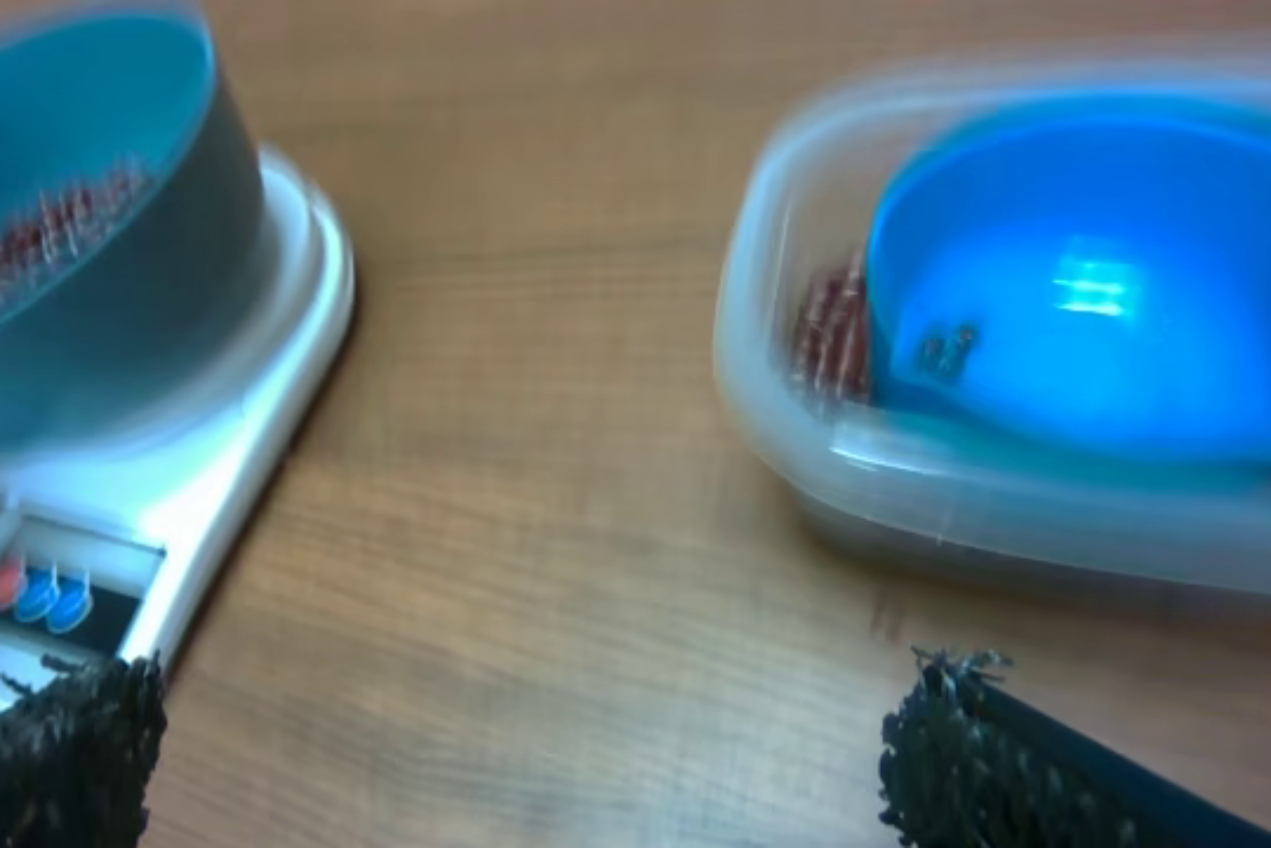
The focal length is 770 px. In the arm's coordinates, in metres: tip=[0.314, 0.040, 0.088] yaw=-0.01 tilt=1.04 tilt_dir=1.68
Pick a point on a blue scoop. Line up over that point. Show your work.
Blue scoop: pixel (1088, 232)
Going straight down, the gripper lands at: (631, 814)
Offset right in the image: about 0.122 m
Offset up in the image: about 0.115 m
Image right, in the arm's axes = (cos(yaw), sin(yaw)) = (cos(-0.01), sin(-0.01)) = (1.000, -0.010)
Image up, in the arm's axes = (-sin(yaw), cos(yaw)) = (0.010, 1.000)
Move = offset right * image right + offset up * image up = 0.122 * (1.000, -0.010) + 0.115 * (0.010, 1.000) = (0.123, 0.114) m
New position = tip + move = (0.314, 0.040) + (0.123, 0.114) = (0.437, 0.154) m
Length of the move = sqrt(0.123^2 + 0.114^2) = 0.168 m
Already lined up (within 0.02 m)? 0.168 >= 0.02, so no
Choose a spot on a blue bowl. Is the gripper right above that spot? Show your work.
Blue bowl: pixel (83, 93)
Going straight down, the gripper lands at: (631, 814)
Offset right in the image: about -0.178 m
Offset up in the image: about 0.230 m
Image right, in the arm's axes = (cos(yaw), sin(yaw)) = (cos(-0.01), sin(-0.01)) = (1.000, -0.010)
Image up, in the arm's axes = (-sin(yaw), cos(yaw)) = (0.010, 1.000)
Move = offset right * image right + offset up * image up = -0.178 * (1.000, -0.010) + 0.230 * (0.010, 1.000) = (-0.176, 0.232) m
New position = tip + move = (0.314, 0.040) + (-0.176, 0.232) = (0.138, 0.272) m
Length of the move = sqrt((-0.176)^2 + 0.232^2) = 0.291 m
Lined up (within 0.02 m)? 0.291 >= 0.02, so no
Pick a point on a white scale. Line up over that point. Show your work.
White scale: pixel (118, 509)
Going straight down, the gripper lands at: (631, 814)
Offset right in the image: about -0.155 m
Offset up in the image: about 0.086 m
Image right, in the arm's axes = (cos(yaw), sin(yaw)) = (cos(-0.01), sin(-0.01)) = (1.000, -0.010)
Image up, in the arm's axes = (-sin(yaw), cos(yaw)) = (0.010, 1.000)
Move = offset right * image right + offset up * image up = -0.155 * (1.000, -0.010) + 0.086 * (0.010, 1.000) = (-0.154, 0.088) m
New position = tip + move = (0.314, 0.040) + (-0.154, 0.088) = (0.160, 0.128) m
Length of the move = sqrt((-0.154)^2 + 0.088^2) = 0.177 m
Already lined up (within 0.02 m)? 0.177 >= 0.02, so no
